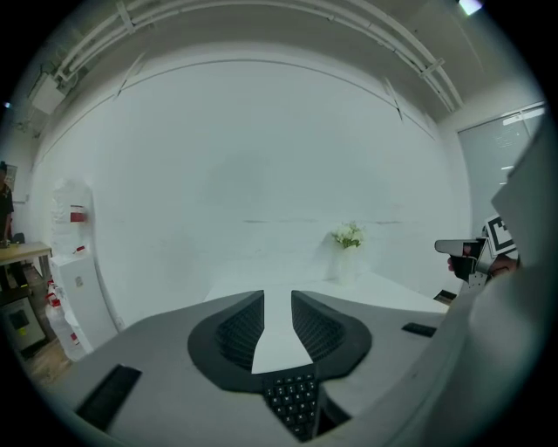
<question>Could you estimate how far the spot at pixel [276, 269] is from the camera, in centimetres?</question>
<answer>60.3 centimetres</answer>
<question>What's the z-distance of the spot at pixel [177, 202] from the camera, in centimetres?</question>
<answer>52.2 centimetres</answer>
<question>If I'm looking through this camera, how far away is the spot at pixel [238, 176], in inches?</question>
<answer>22.4 inches</answer>
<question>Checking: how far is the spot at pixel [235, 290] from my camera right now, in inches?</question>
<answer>21.4 inches</answer>
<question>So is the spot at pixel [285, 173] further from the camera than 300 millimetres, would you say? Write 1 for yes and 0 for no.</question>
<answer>1</answer>
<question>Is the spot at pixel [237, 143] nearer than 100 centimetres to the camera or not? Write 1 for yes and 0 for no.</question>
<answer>1</answer>
